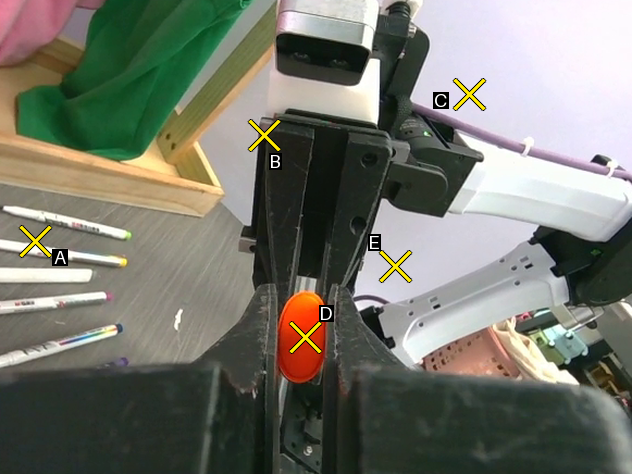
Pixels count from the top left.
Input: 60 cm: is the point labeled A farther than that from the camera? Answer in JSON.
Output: {"value": false}
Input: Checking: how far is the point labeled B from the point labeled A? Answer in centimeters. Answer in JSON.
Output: {"value_cm": 29.7}
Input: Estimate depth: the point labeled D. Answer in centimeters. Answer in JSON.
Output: {"value_cm": 11.8}
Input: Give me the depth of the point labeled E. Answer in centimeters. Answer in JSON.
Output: {"value_cm": 82.5}
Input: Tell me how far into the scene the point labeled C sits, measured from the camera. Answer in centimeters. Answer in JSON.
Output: {"value_cm": 63.5}
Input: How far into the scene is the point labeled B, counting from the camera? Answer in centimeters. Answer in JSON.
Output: {"value_cm": 21.7}
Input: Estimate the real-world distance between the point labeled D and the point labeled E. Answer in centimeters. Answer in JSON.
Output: {"value_cm": 72.5}
